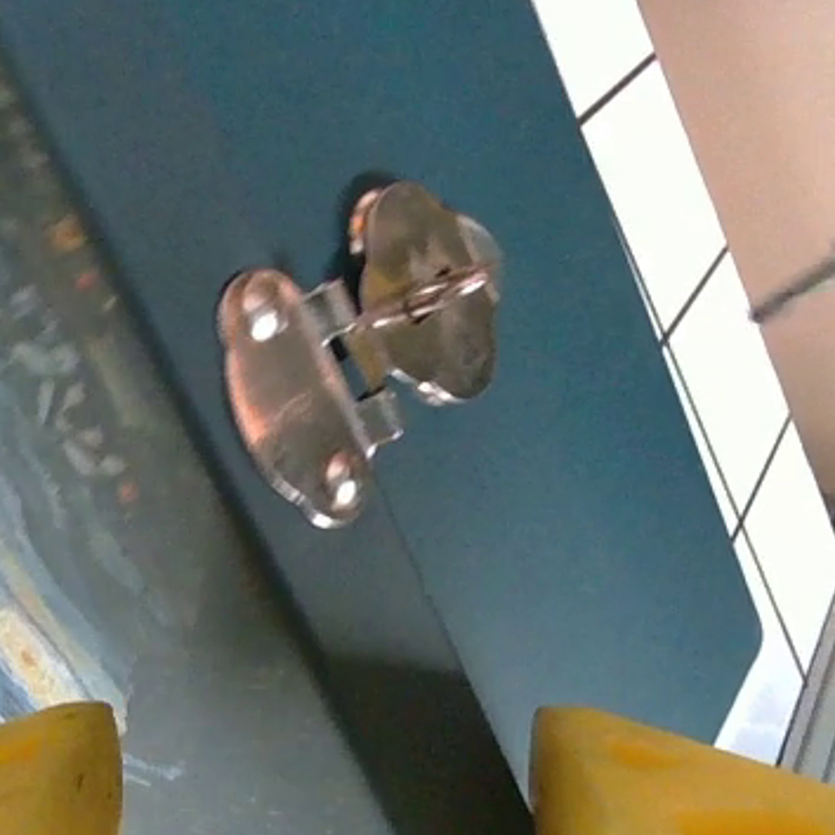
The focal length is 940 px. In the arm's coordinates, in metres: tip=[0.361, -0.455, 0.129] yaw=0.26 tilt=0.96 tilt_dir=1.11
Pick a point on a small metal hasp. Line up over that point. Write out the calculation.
Small metal hasp: pixel (359, 347)
Going straight down, the gripper lands at: (320, 751)
Error right in the picture ≈ -0.009 m (measured parallel to the ground, though from here the point appears right of the landing spot)
Error up in the picture ≈ 0.037 m
Picture right, in the arm's axes = (cos(yaw), sin(yaw)) = (cos(0.26), sin(0.26)) = (0.966, 0.257)
Picture up, in the arm's axes = (-sin(yaw), cos(yaw)) = (-0.257, 0.966)
Move = error right × picture right + error up × picture up = -0.009 × (0.966, 0.257) + 0.037 × (-0.257, 0.966) = (-0.018, 0.033) m
Goal = tip + move = (0.361, -0.455) + (-0.018, 0.033) = (0.343, -0.422) m
Distance to move = √((-0.018)² + 0.033²) = 0.038 m
Lined up to begin with (within 0.02 m)? 0.038 ≥ 0.02, so no
